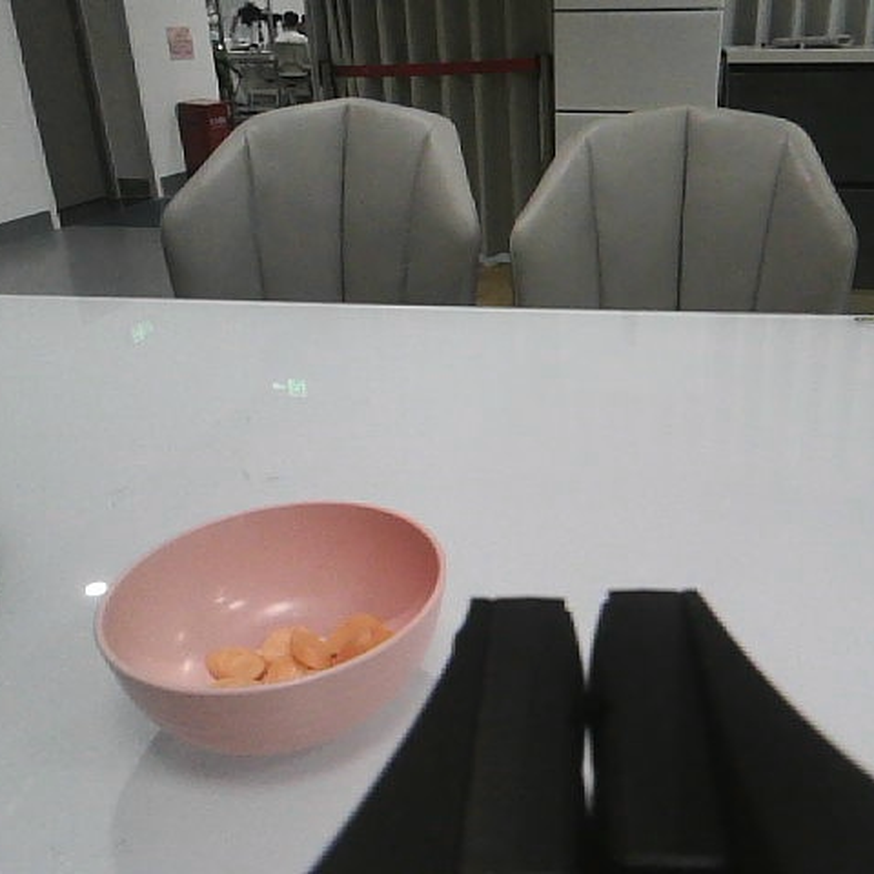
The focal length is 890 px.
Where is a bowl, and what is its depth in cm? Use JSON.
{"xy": [248, 574], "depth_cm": 40.6}
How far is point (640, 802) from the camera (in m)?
0.082
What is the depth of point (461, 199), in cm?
130.8
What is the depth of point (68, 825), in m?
0.323
